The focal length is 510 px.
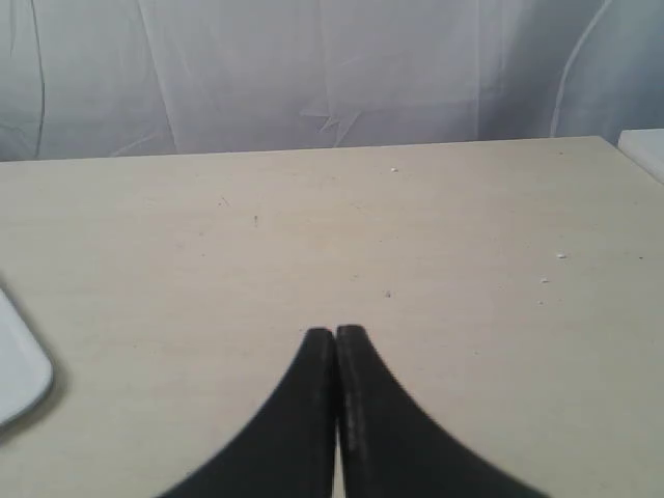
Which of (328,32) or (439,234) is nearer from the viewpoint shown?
(439,234)

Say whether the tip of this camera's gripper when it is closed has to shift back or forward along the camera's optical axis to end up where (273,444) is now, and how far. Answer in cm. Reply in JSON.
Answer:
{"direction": "back", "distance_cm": 4.9}

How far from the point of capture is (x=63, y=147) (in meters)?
0.812

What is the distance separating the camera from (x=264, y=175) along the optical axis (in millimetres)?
617

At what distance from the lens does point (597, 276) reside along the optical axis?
427 mm

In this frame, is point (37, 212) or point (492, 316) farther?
point (37, 212)

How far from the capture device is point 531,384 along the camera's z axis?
33.6cm

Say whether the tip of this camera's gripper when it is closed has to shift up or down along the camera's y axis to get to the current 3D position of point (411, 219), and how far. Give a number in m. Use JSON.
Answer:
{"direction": "up", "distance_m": 0.042}

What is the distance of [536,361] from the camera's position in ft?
1.159

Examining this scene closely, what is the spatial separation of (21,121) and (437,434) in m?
0.889

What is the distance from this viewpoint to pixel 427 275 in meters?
0.438

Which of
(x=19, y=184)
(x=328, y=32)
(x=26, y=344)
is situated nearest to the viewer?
(x=26, y=344)

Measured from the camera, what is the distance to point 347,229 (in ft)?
1.660

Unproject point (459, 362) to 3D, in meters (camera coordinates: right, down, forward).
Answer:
(0.089, 0.093, 0.355)

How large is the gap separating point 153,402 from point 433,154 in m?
0.446

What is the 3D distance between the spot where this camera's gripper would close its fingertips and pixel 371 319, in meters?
0.279

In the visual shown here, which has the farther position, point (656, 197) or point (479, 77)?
point (479, 77)

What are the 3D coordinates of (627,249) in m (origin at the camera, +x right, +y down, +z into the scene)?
(0.263, 0.019, 0.457)

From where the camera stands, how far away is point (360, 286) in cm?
42.9

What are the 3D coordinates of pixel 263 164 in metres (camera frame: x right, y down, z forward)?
(-0.085, -0.080, 0.642)

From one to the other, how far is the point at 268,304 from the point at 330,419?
1.111 ft

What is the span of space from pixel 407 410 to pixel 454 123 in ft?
2.365

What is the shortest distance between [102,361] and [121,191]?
10.87 inches

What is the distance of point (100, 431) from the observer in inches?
12.62

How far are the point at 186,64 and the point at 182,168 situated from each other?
0.175 metres

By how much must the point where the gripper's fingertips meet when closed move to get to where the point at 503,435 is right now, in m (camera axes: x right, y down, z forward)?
(0.101, 0.090, 0.186)

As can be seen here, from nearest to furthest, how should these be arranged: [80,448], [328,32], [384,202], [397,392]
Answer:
[397,392]
[80,448]
[384,202]
[328,32]
